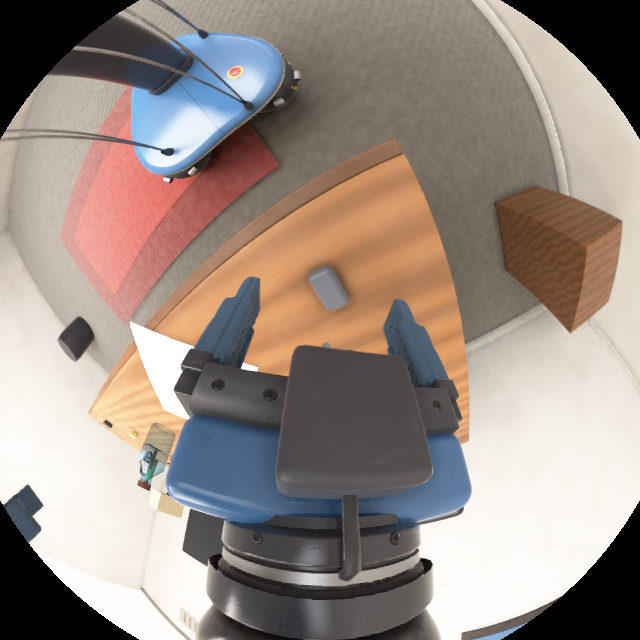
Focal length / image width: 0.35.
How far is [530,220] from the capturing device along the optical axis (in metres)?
0.515

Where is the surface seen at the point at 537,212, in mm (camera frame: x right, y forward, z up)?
(855, 491, 423)

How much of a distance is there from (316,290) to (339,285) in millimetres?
22

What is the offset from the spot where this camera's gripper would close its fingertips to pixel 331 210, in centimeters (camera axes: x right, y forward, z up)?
(0.5, 1.0, 7.9)

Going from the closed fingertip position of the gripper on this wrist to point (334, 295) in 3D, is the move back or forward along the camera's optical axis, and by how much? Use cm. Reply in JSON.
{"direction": "forward", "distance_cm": 4.7}

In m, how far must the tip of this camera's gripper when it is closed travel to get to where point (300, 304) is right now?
0.073

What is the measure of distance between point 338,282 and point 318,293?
2.1 centimetres

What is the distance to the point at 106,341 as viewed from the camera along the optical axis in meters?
1.432

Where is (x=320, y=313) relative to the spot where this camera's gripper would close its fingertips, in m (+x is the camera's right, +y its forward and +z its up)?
(-0.004, 0.075, -0.005)

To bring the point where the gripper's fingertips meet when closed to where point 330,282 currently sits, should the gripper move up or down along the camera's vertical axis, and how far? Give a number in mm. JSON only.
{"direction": "up", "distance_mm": 22}

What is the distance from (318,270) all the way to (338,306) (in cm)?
4.1

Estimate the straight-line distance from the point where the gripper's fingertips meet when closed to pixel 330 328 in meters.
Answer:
0.090

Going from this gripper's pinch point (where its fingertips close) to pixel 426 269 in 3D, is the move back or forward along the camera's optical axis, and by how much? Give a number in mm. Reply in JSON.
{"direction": "forward", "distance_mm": 37}

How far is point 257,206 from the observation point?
0.819 metres

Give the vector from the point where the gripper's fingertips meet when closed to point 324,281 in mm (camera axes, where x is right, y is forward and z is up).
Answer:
(0, 38, 23)

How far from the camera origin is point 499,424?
790mm

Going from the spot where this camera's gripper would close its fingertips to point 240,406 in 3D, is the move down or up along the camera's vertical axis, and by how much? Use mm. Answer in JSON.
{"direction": "down", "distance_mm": 38}

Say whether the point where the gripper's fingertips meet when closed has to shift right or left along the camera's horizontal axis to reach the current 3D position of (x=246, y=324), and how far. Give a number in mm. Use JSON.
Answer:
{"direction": "left", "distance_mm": 48}

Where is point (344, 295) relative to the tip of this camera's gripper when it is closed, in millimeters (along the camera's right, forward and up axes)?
(19, 49, 12)

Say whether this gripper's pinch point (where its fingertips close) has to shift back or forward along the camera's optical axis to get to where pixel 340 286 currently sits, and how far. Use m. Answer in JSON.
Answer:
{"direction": "forward", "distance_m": 0.044}
